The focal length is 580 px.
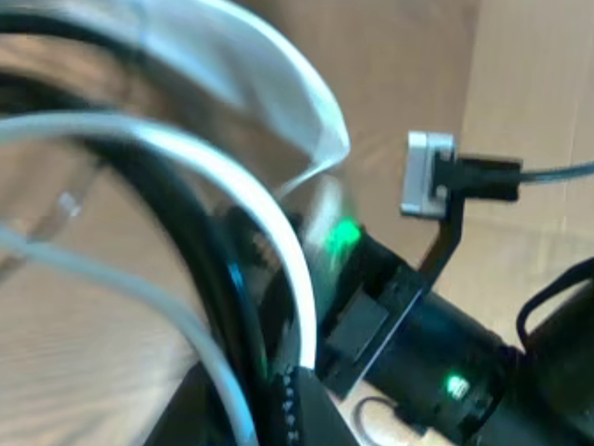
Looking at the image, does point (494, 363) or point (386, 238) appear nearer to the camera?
point (494, 363)

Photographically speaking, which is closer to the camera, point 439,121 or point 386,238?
point 386,238

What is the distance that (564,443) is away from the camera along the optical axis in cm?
25.7

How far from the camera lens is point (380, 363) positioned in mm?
274

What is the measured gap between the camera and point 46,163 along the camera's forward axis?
243 millimetres

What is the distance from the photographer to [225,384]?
0.083 meters

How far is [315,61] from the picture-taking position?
52.6 cm

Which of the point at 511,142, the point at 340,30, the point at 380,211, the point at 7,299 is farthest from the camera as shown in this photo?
the point at 511,142

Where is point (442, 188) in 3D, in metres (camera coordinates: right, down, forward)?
(0.070, -0.017, 0.283)

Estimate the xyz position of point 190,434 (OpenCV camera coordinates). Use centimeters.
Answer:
(-1.3, 2.6, 7.1)

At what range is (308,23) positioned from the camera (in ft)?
1.660

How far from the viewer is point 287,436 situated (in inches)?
3.01

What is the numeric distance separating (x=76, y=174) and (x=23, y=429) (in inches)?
6.24

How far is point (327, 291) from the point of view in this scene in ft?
0.895

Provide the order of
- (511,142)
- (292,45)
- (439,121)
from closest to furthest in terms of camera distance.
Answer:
(292,45) < (439,121) < (511,142)

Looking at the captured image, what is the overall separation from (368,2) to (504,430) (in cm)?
46.9

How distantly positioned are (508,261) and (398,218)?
27.6 centimetres

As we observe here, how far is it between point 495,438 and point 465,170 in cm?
12.1

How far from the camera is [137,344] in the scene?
38.5 centimetres

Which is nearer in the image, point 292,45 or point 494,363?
point 494,363

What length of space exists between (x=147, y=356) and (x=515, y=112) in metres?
0.754

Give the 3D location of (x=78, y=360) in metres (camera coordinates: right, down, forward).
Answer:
(-0.132, 0.083, 0.343)
